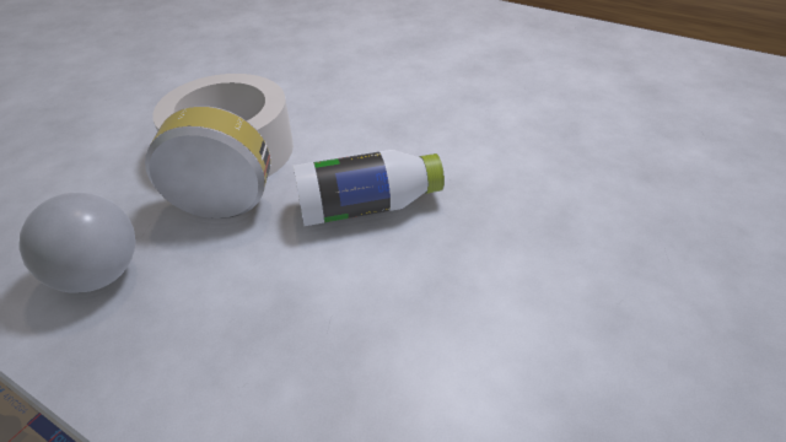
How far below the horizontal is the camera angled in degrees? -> 43
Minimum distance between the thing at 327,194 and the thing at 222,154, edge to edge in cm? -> 1.8
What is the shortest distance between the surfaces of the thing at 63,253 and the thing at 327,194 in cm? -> 11.4
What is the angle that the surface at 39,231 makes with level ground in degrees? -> 34
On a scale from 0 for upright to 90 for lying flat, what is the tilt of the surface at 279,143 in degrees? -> 0
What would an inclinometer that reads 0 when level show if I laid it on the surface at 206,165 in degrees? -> 90
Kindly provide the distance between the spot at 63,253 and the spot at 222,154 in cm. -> 11.6
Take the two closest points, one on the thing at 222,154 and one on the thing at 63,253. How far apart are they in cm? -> 3.0
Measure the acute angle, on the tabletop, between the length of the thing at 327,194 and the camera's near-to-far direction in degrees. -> 77
